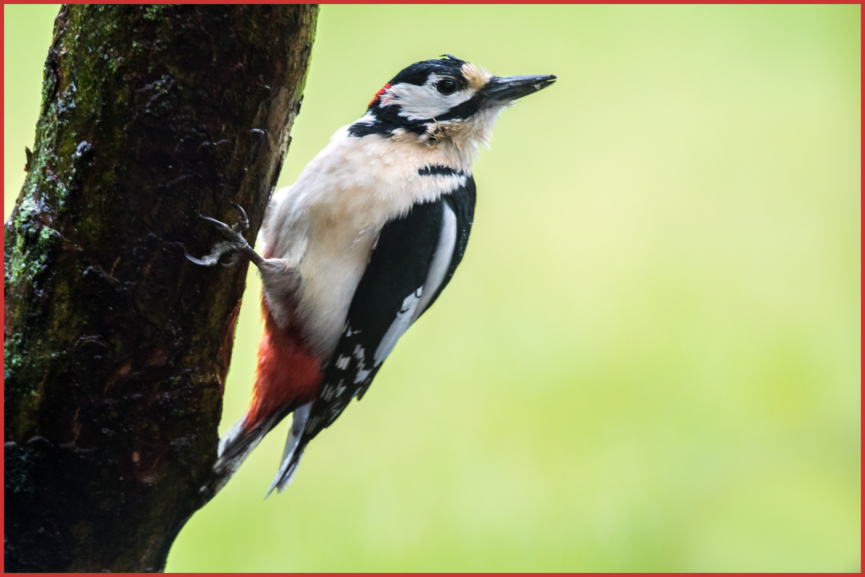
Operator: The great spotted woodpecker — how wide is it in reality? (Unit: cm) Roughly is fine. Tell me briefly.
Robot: 7 centimetres or so.
